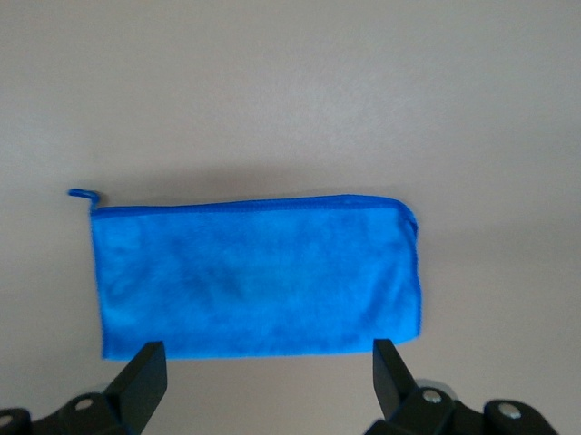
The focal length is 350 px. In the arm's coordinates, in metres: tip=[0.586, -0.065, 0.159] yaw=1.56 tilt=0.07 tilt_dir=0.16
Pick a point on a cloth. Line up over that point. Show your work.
Cloth: pixel (300, 275)
Where the gripper would land: (276, 256)
Gap right in the image ≈ 0.020 m
Gap up in the image ≈ -0.018 m
Image right, in the arm's axes = (cos(yaw), sin(yaw)) = (cos(1.56), sin(1.56)) = (0.011, 1.000)
Image up, in the arm's axes = (-sin(yaw), cos(yaw)) = (-1.000, 0.011)
Move = gap right × image right + gap up × image up = 0.020 × (0.011, 1.000) + (-0.018) × (-1.000, 0.011) = (0.018, 0.020) m
New position = tip + move = (0.586, -0.065) + (0.018, 0.020) = (0.604, -0.045) m
Length of the move = √(0.018² + 0.020²) = 0.027 m
Lined up to begin with (within 0.02 m)? 0.027 ≥ 0.02, so no
